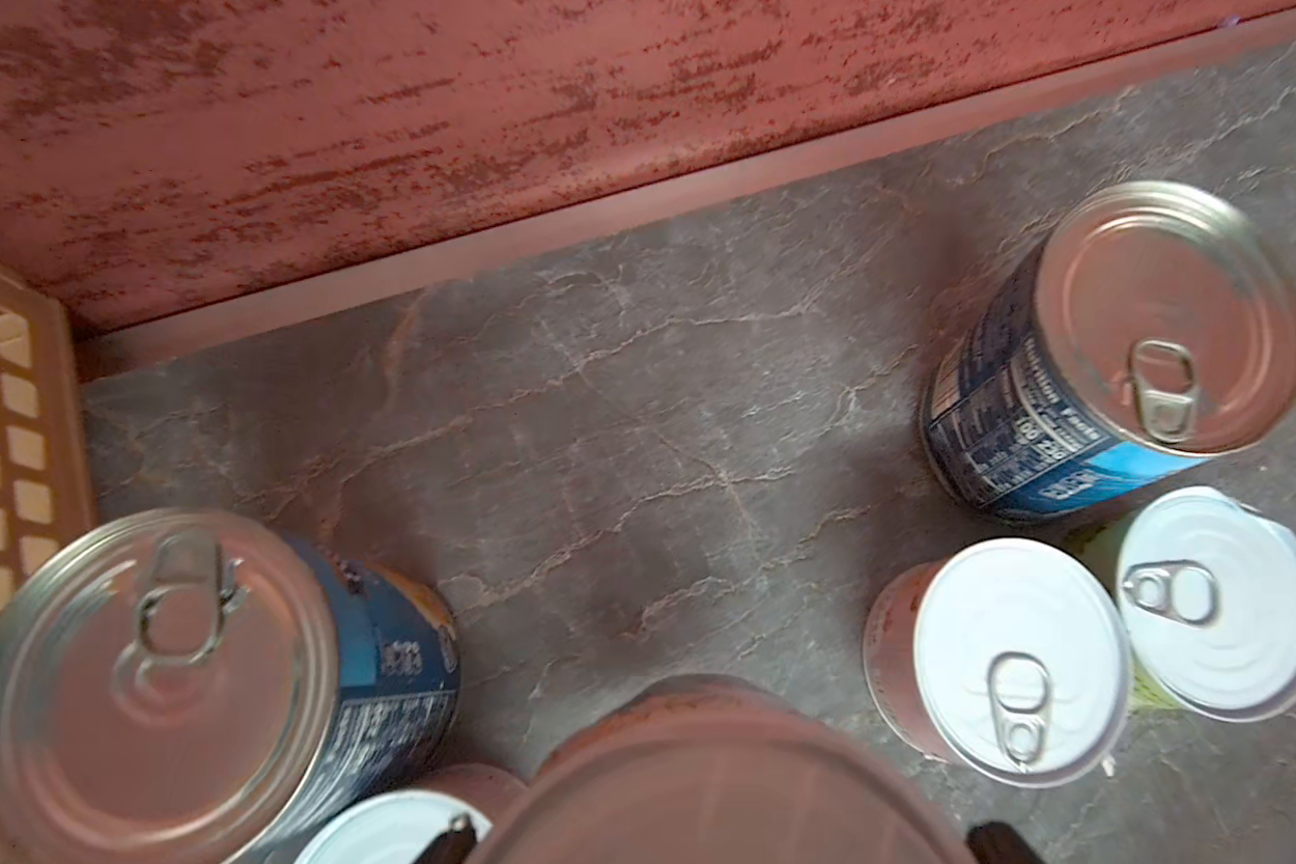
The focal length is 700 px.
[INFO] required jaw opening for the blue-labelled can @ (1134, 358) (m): 0.080
